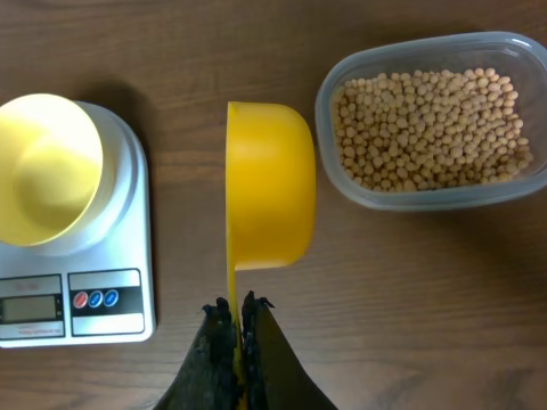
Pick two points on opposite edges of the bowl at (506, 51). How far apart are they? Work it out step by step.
True size ~ 12.2 cm
Edge pixels: (432, 37), (458, 207)
Apparent size = sqrt((458 - 432)**2 + (207 - 37)**2) = 172 px
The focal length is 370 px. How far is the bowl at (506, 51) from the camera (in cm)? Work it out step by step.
Distance = focal length * true size / apparent size = 370 * 12.2 / 172 = 26.2 cm
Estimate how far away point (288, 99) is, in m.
0.348
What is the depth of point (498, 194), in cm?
23.7
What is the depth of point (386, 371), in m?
0.293
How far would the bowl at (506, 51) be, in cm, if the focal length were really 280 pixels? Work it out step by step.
Distance = focal length * true size / apparent size = 280 * 12.2 / 172 = 19.9 cm
